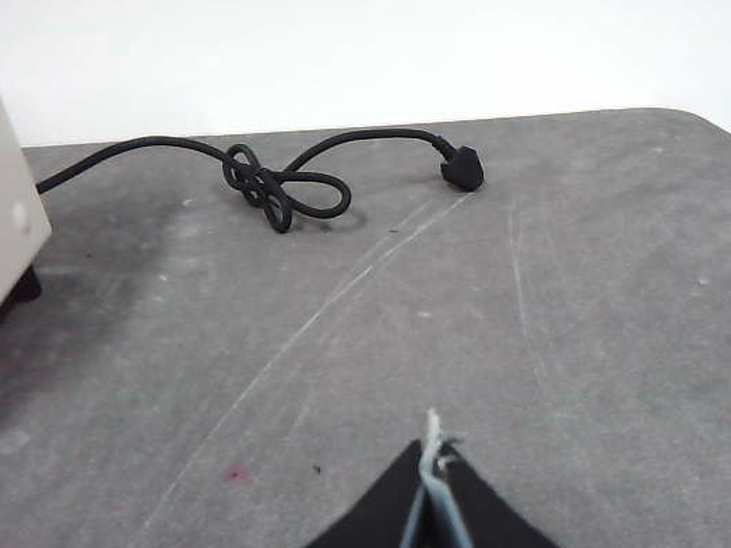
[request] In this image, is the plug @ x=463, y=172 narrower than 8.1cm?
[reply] yes
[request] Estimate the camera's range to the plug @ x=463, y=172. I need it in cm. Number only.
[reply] 55.0
